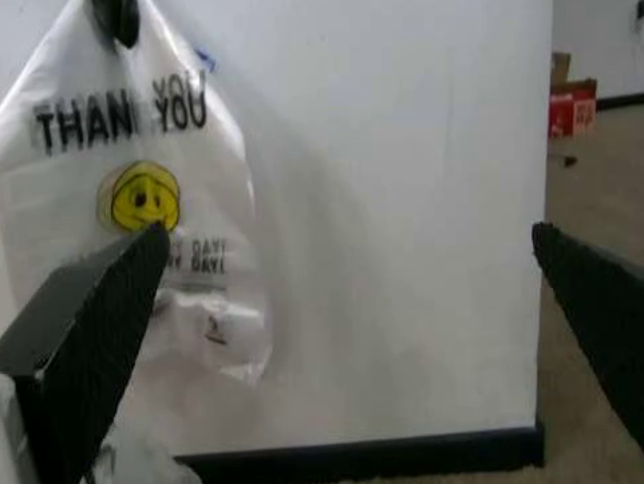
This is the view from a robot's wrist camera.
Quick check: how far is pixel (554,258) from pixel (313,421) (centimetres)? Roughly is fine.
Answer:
57 centimetres or so.
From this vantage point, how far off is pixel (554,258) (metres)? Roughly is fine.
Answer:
Looks like 0.11 metres.
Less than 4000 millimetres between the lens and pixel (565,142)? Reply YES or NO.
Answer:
YES
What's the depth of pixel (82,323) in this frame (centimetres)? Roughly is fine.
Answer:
It's about 8 centimetres away.
